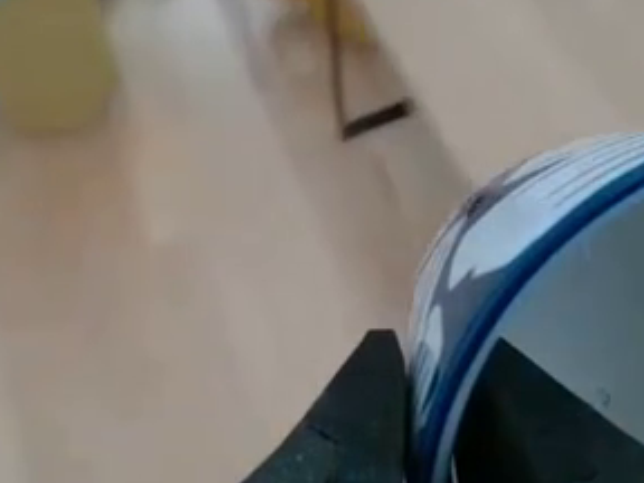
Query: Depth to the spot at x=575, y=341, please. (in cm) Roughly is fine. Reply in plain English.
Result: In this image, the depth of the spot at x=575, y=341 is roughly 13 cm.
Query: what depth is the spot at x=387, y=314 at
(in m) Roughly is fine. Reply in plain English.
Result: Relative to the camera, the spot at x=387, y=314 sits at a depth of 0.40 m.
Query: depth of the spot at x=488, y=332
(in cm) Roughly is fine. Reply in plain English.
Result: The z-distance from the camera to the spot at x=488, y=332 is 8 cm.
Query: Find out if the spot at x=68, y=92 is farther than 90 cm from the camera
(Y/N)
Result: N.
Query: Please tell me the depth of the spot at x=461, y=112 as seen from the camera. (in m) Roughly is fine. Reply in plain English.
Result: Looking through the camera, the spot at x=461, y=112 is about 0.28 m away.
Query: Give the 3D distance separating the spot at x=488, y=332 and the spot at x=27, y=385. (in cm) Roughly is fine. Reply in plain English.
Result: The distance from the spot at x=488, y=332 to the spot at x=27, y=385 is 37 cm.
